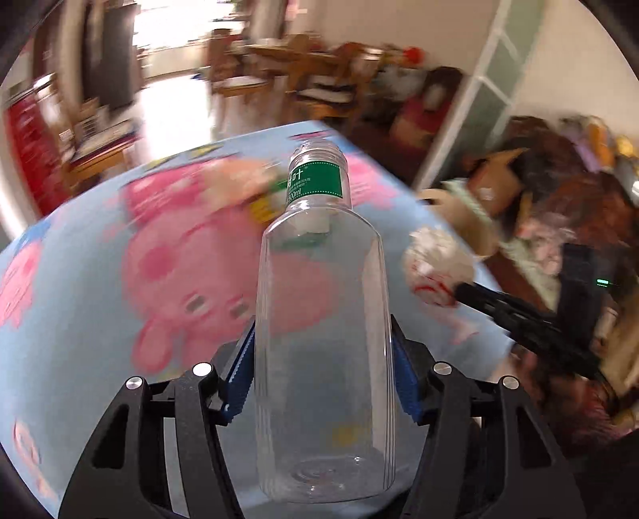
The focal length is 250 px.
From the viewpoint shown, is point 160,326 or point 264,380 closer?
point 264,380

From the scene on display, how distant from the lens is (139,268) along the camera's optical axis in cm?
22.7

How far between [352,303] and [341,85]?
7.220 ft

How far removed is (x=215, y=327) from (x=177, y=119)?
9.215ft

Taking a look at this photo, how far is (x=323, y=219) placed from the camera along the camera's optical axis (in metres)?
0.11

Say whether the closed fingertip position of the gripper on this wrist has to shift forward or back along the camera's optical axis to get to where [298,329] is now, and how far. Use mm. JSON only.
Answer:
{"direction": "back", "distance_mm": 44}

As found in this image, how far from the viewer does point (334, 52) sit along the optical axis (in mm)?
1646

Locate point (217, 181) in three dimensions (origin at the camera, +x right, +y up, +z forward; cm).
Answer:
(-13.2, 10.3, 28.2)

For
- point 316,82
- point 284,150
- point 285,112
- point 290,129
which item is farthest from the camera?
point 316,82

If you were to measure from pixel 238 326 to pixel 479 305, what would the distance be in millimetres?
226

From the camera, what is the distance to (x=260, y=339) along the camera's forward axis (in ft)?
0.29

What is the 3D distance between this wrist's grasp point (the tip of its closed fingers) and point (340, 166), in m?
0.09

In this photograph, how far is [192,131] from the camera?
1846 millimetres

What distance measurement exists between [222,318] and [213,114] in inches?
103.35

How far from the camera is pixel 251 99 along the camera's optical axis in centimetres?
234.6

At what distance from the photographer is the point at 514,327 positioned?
144 mm

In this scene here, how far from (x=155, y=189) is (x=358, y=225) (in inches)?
13.88

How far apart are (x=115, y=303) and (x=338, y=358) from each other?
0.26 metres

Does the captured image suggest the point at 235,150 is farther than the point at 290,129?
No

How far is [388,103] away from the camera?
1455 millimetres

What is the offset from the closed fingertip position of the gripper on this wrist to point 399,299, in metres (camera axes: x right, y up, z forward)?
(0.096, -0.010, 0.155)

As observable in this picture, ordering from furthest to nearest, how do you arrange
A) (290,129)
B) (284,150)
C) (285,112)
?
1. (285,112)
2. (290,129)
3. (284,150)

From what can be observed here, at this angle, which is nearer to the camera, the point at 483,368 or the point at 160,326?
the point at 160,326

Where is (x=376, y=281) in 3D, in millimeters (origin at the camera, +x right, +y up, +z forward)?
(22, -8, 98)

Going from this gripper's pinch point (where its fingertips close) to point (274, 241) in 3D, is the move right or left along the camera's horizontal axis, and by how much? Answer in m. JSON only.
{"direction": "left", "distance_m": 0.020}

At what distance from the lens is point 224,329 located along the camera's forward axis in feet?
0.71

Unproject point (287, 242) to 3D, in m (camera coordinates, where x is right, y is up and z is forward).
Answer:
(-0.014, 0.008, 0.104)
